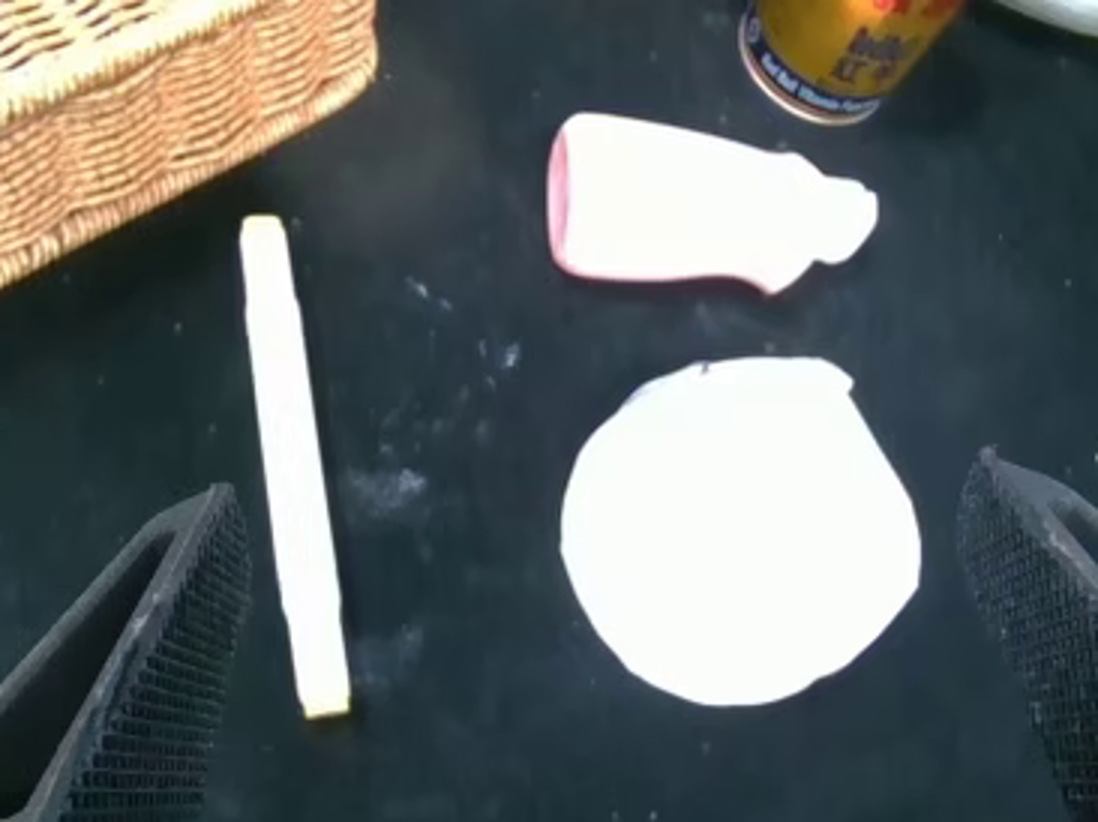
Q: Is the pink squeeze bottle's width under 20 mm?
(a) Yes (b) No
A: (b)
Q: distance from the pink squeeze bottle near column 694, row 202 to the round white shallow dish near column 742, row 529?
(a) 160 mm (b) 58 mm (c) 82 mm (d) 115 mm
A: (d)
Q: How far is the round white shallow dish from me, looking through this camera?
(a) 281 mm (b) 607 mm
A: (a)
